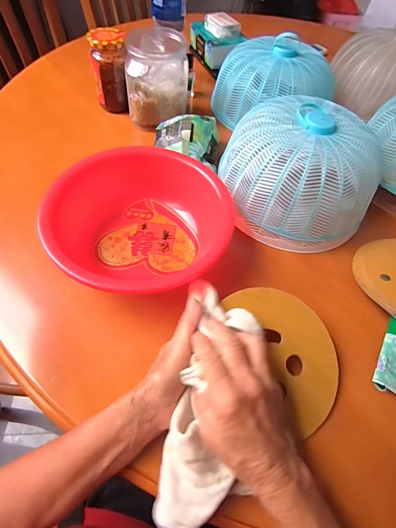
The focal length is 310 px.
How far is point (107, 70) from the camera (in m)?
0.551
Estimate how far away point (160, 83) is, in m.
0.509
